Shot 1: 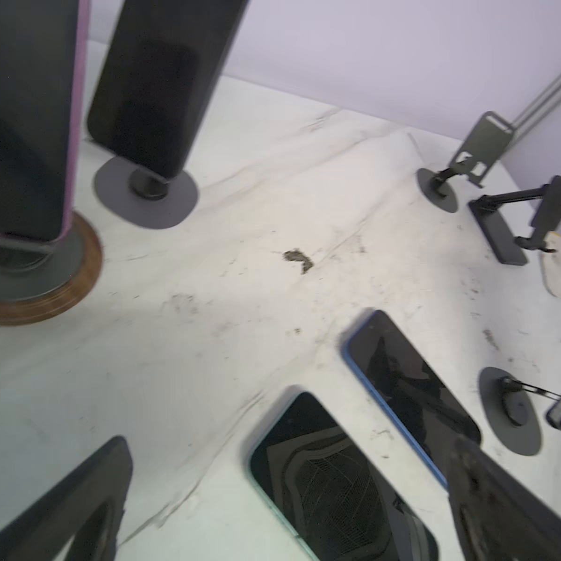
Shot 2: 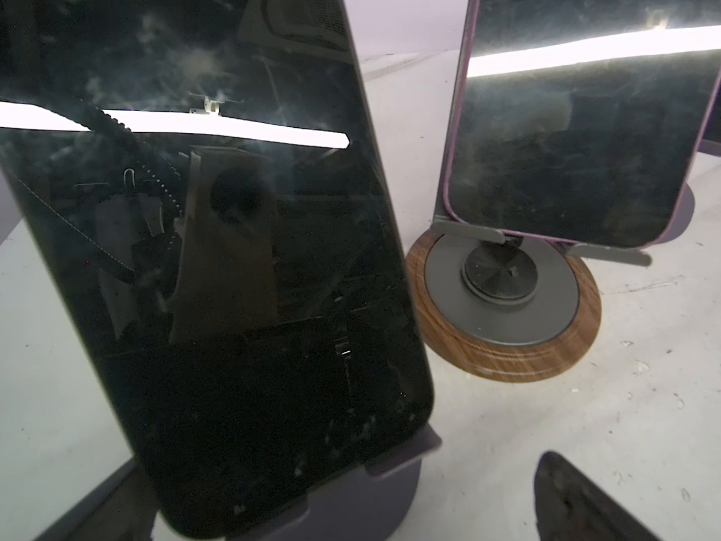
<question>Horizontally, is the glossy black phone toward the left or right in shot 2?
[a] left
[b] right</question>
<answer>[a]</answer>
